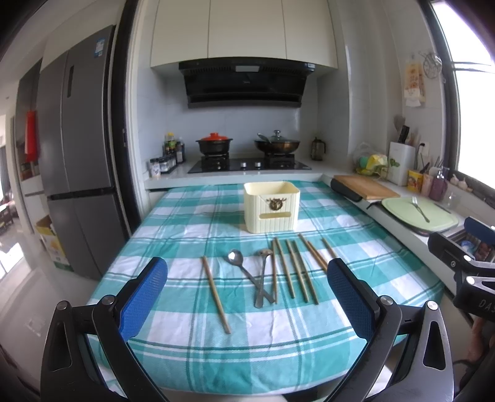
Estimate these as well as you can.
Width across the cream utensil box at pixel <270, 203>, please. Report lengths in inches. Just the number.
6.4

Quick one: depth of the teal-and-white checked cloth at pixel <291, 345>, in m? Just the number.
0.240

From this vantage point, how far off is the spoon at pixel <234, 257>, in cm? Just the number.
44.9

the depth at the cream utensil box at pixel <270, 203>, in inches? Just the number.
21.3

